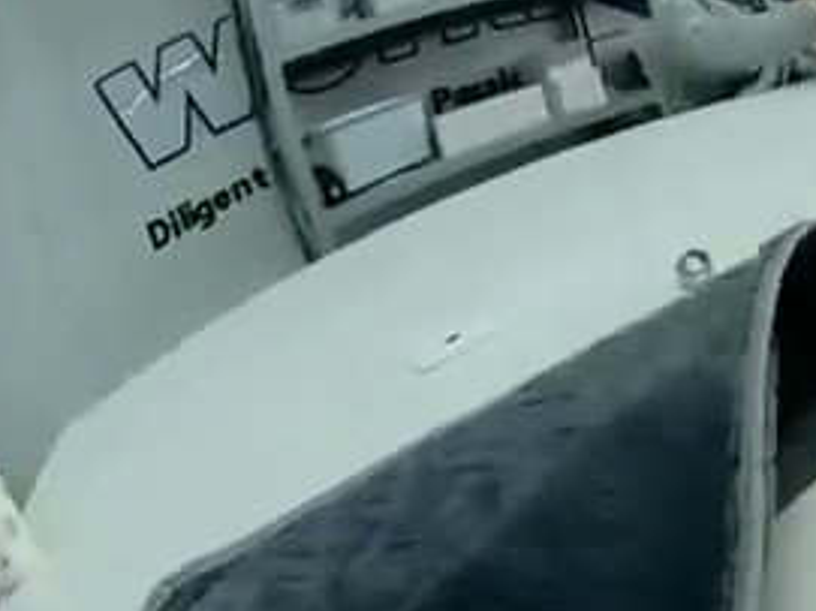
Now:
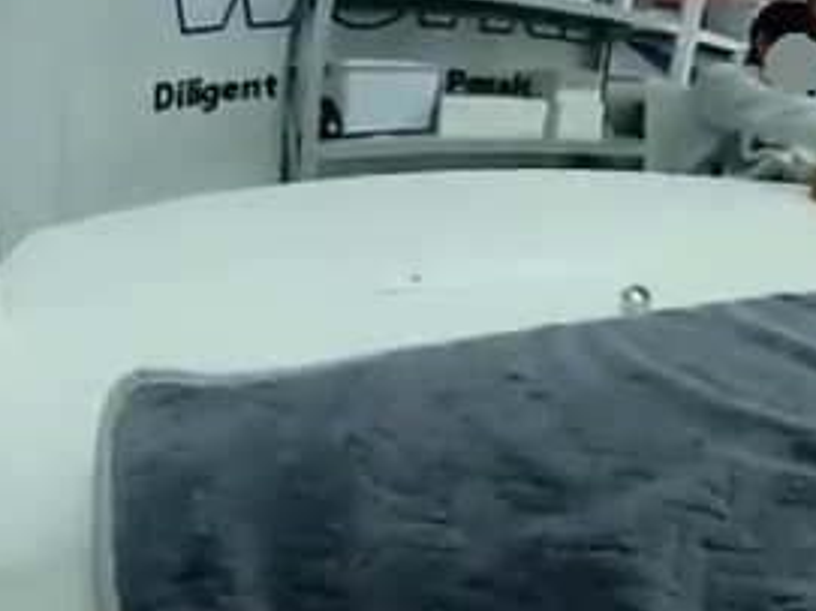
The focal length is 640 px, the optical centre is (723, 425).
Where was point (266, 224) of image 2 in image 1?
[279, 332]
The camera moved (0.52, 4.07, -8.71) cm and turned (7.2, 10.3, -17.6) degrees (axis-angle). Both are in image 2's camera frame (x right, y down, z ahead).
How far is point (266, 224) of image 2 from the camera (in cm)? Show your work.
Same point in image 1: (279, 332)
Lens distortion: too large to triangulate
Estimated depth ≈ 55.4 cm
